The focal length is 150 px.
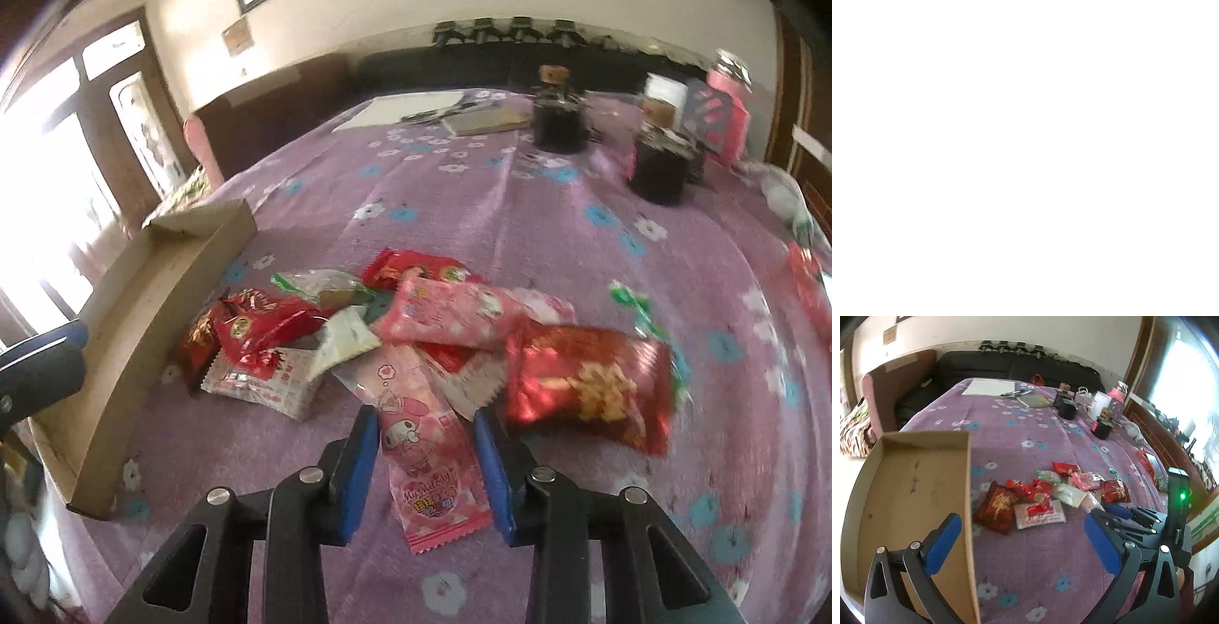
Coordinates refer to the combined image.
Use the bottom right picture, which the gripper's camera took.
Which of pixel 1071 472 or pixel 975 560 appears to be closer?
pixel 975 560

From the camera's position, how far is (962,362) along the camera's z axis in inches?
42.54

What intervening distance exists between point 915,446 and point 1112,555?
0.327 m

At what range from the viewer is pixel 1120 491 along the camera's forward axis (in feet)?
0.785

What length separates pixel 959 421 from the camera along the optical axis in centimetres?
31.6

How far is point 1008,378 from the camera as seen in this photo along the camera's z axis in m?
1.226

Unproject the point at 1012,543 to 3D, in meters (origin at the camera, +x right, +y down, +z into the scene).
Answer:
(-0.013, 0.093, 0.174)

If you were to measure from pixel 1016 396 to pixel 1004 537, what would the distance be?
0.456 m

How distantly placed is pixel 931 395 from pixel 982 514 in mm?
1407

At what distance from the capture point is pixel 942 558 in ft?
0.237

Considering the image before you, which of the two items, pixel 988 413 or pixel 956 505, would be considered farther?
pixel 988 413

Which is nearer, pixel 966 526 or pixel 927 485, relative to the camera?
pixel 966 526

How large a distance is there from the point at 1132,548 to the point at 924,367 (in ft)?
5.899

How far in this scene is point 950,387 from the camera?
3.921 ft

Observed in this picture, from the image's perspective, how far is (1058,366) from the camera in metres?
1.179

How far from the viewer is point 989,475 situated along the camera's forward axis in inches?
9.40

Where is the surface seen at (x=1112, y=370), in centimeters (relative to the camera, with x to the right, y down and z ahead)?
(113.6, -127.8, 124.4)
